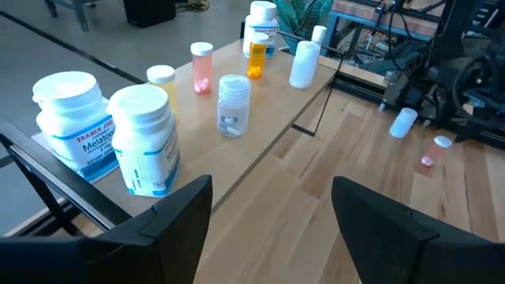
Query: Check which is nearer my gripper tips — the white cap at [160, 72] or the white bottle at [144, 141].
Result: I'd say the white bottle.
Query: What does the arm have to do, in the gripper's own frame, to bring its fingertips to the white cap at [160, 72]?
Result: Shift 10.4 cm to the left, 3.6 cm up and 16.6 cm forward.
